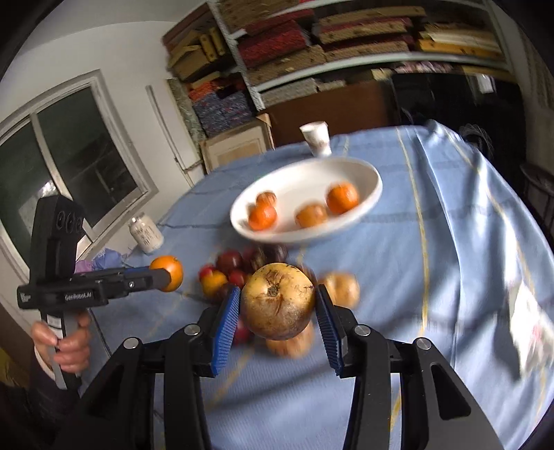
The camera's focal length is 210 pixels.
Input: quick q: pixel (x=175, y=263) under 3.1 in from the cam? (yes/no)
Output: no
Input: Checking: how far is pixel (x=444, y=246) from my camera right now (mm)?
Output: I'd estimate 186 mm.
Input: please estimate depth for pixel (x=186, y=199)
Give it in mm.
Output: 646 mm or so.
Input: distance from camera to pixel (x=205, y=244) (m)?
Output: About 0.388 m from the camera.
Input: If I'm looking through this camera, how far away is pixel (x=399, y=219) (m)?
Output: Roughly 0.257 m from the viewpoint.
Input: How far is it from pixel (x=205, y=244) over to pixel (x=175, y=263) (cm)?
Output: I'd say 20.2 cm.
